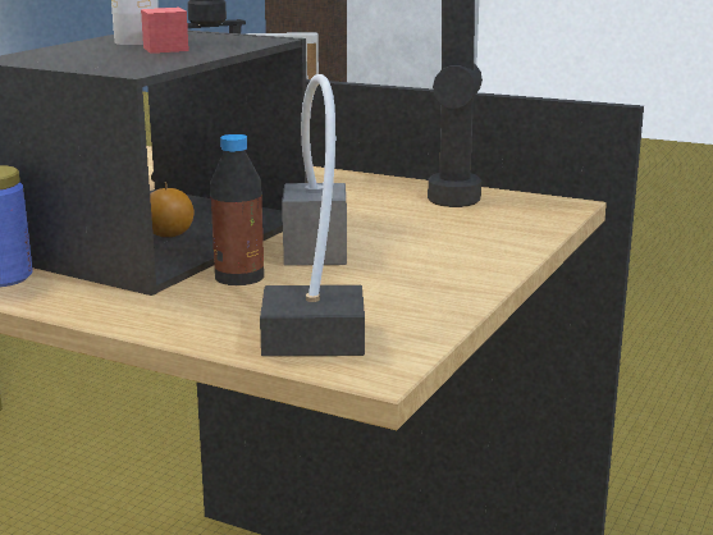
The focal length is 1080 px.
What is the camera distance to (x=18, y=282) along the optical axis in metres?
1.265

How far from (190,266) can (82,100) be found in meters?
0.236

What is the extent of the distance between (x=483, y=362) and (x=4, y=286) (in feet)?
2.998

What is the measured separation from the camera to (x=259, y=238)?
4.129 feet

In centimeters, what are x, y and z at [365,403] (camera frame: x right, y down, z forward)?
(0.8, 12.6, 99.7)

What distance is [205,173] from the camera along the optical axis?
1.563 meters

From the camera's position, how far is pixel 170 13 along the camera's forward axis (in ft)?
4.305

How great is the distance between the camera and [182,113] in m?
1.551

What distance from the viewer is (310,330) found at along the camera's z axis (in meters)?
1.063

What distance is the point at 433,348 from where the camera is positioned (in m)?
1.093

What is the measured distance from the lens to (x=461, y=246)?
139.4 centimetres

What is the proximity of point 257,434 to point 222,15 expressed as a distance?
93.0cm

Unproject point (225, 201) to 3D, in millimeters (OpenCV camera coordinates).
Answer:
(-149, -75, 1228)

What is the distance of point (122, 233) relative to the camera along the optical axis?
4.016 feet

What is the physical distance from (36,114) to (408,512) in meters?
1.155

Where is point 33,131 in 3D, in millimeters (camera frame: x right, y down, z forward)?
(-377, -160, 1247)
